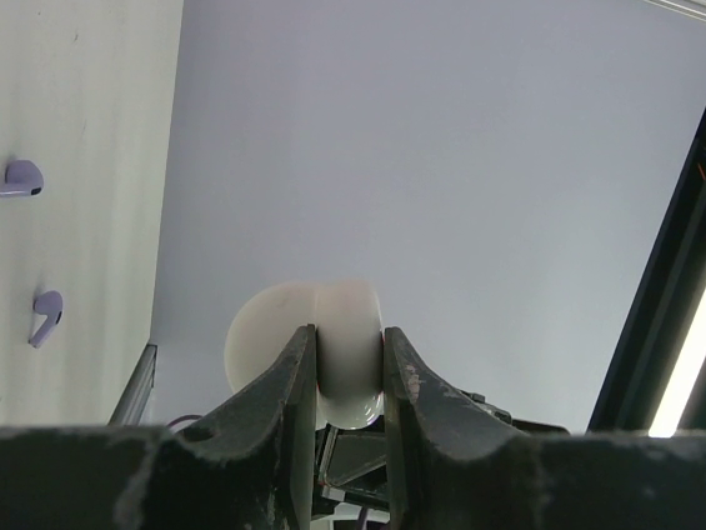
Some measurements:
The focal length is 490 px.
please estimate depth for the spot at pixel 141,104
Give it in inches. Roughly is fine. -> ~19 in
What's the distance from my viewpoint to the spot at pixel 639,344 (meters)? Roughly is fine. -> ~2.19 m
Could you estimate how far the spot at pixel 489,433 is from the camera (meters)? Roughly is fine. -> ~0.07 m
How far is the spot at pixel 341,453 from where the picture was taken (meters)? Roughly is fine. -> ~0.22 m
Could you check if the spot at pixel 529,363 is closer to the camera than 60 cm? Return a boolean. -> false
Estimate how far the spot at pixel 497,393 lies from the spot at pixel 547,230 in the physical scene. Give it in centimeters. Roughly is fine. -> ~33 cm
